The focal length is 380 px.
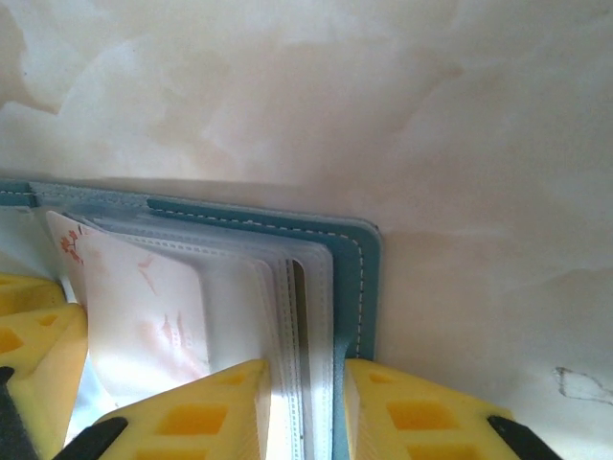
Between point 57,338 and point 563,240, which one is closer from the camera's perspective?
point 563,240

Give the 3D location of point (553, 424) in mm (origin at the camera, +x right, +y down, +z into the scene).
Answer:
(54, 42, 82)

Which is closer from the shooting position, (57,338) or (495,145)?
(495,145)

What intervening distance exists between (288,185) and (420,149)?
28mm

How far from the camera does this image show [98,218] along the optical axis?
9.6 cm

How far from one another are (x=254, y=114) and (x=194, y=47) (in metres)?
0.017

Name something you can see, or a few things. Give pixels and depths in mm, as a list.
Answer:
- thin dark strip (299, 307): 83 mm

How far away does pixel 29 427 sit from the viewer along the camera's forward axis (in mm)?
85

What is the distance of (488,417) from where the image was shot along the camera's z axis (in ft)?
0.205

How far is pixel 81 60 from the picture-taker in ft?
0.280

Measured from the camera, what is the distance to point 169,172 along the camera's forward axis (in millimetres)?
90

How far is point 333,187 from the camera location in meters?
0.076

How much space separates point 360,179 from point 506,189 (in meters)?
0.026

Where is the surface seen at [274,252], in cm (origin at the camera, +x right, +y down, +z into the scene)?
(-0.7, 0.4, 7.8)

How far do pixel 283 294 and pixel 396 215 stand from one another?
0.094ft

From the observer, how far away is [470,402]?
2.65 inches

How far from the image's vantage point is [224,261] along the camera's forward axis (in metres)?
0.080
